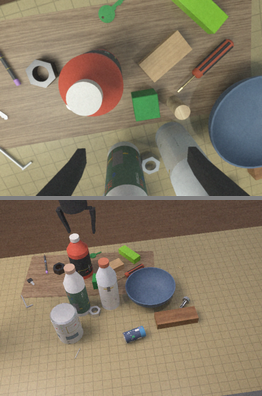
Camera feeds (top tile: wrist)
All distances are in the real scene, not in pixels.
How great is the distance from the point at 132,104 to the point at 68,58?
5.06 inches

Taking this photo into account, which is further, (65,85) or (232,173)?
(232,173)

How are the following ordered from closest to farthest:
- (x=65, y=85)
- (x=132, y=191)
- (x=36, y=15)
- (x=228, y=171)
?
(x=65, y=85), (x=132, y=191), (x=36, y=15), (x=228, y=171)

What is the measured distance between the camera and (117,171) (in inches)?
11.14

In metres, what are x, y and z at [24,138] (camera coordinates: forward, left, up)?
(0.348, 0.185, -0.070)

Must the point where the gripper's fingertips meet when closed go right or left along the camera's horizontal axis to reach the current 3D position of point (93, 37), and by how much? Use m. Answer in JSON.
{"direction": "left", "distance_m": 0.063}

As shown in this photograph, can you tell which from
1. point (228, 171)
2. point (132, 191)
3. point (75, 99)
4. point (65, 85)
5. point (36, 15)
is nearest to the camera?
point (75, 99)

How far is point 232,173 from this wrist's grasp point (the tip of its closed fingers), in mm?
345

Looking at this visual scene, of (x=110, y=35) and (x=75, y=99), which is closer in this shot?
(x=75, y=99)

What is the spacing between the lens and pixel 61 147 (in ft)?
1.174

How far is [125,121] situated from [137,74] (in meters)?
0.085

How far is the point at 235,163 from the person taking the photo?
1.088 ft

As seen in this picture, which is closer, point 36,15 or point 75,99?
point 75,99

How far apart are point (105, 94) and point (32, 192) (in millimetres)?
308

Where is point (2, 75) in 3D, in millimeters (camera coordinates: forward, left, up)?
(316, 203, 36)

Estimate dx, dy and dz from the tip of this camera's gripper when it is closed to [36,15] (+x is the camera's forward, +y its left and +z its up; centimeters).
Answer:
(15.7, 14.3, 16.2)

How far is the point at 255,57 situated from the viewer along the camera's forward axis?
0.336 meters

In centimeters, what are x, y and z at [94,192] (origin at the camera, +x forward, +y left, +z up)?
(39.0, 7.1, -18.5)

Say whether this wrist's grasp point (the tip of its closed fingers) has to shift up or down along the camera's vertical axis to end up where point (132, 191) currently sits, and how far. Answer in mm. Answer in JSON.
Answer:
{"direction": "down", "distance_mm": 75}

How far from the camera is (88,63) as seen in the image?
197mm

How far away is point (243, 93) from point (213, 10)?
0.153m

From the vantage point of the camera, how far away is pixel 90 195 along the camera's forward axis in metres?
0.391

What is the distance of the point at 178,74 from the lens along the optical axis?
335mm

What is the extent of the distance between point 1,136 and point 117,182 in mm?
226

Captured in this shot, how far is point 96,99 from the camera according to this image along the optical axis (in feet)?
0.558

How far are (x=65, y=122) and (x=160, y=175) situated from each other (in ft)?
0.679

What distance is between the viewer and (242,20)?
317 mm
